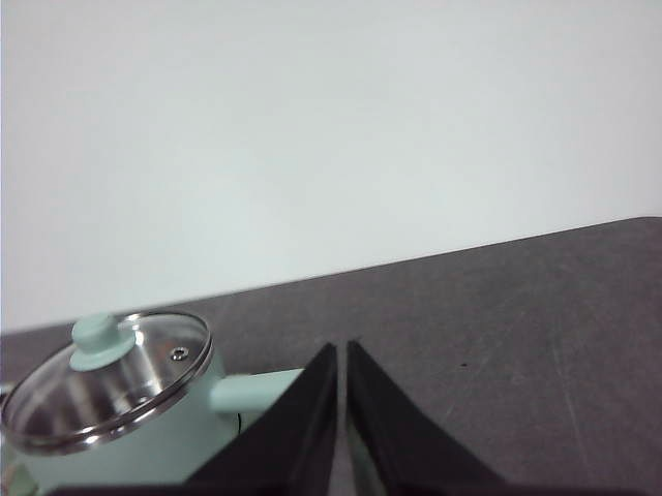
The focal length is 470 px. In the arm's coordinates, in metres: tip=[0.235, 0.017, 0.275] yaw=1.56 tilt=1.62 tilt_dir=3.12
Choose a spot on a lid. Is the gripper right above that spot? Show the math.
Lid: at (109, 381)
Going straight down, the gripper lands: below the image
Error right in the image ≈ -0.222 m
Error up in the image ≈ 0.226 m
Image right, in the arm's axes = (cos(yaw), sin(yaw)) = (cos(1.56), sin(1.56)) = (0.011, 1.000)
Image up, in the arm's axes = (-sin(yaw), cos(yaw)) = (-1.000, 0.011)
Move = error right * image right + error up * image up = -0.222 * (0.011, 1.000) + 0.226 * (-1.000, 0.011) = (-0.228, -0.220) m
Target = tip + move = (0.235, 0.017) + (-0.228, -0.220) = (0.007, -0.203) m
Distance to move = sqrt((-0.228)^2 + (-0.220)^2) = 0.317 m
Lined up (within 0.02 m)? 0.317 >= 0.02, so no
